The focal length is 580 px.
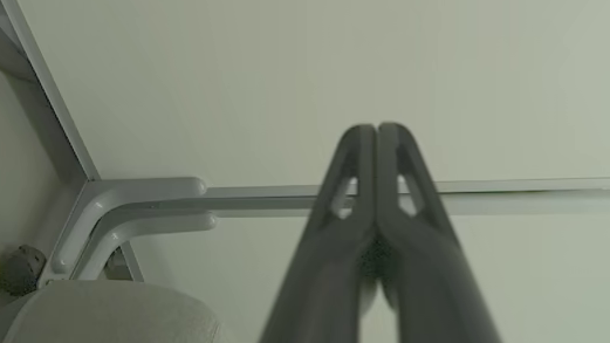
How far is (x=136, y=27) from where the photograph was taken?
73.1cm

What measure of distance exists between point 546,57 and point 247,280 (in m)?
0.646

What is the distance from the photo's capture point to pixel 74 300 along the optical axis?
29.71 inches

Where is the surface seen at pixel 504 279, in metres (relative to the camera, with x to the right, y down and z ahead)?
(0.348, 0.189, 0.990)

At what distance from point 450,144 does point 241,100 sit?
11.80 inches

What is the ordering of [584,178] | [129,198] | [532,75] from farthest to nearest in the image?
[129,198]
[584,178]
[532,75]

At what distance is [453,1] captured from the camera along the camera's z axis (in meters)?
0.655

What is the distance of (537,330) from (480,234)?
11.85 inches

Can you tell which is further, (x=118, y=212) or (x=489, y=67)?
(x=118, y=212)

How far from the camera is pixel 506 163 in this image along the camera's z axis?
81.8cm

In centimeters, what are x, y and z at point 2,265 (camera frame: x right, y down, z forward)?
(-39.9, 12.1, 84.3)

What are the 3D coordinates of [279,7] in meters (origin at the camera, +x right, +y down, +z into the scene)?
(-0.031, -0.200, 0.689)

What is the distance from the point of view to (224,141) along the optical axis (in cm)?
84.6

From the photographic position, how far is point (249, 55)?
0.742m

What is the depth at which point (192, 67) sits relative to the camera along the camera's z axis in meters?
0.764

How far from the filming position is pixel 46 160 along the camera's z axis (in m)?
0.932

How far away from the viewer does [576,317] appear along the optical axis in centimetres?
104.1

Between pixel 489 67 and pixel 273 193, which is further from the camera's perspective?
pixel 273 193

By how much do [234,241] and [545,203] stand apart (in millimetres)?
509

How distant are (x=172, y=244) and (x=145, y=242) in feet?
0.146

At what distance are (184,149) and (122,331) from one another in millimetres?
268

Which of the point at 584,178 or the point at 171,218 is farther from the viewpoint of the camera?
the point at 171,218

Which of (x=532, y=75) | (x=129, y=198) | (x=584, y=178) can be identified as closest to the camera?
(x=532, y=75)
